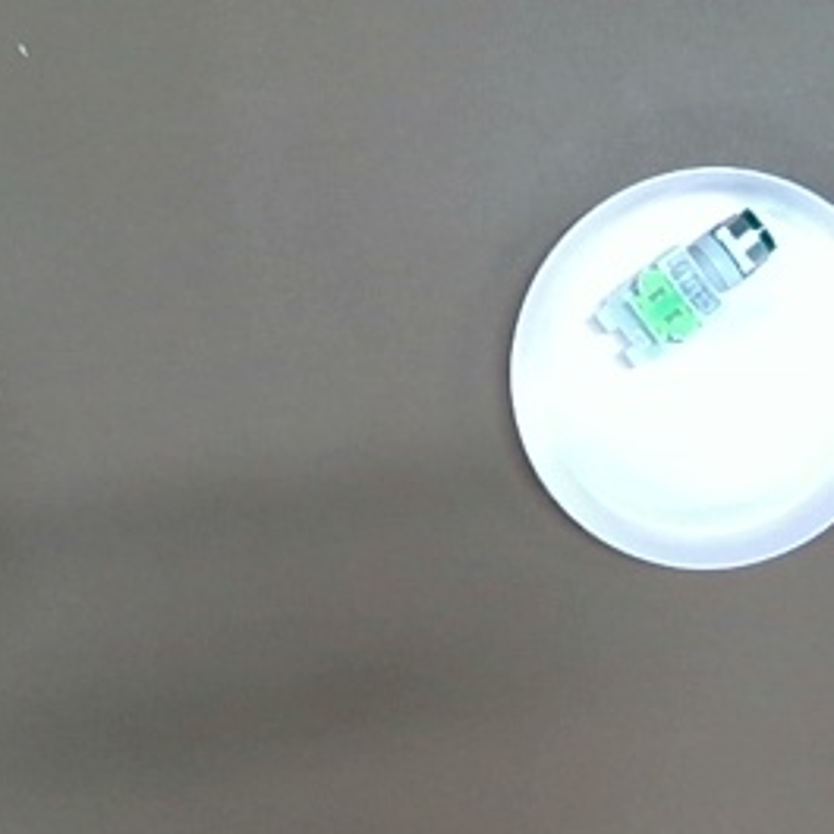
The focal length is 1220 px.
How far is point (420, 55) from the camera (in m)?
0.544
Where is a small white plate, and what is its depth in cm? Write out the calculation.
Pixel: (712, 454)
Endpoints: (709, 168), (709, 568)
Apparent size = 568 - 168 = 400 px
True size: about 18.3 cm
Distance from the camera = focal length * true size / apparent size = 1220 * 18.3 / 400 = 55.8 cm
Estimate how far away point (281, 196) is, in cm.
55.8
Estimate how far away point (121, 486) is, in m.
0.588
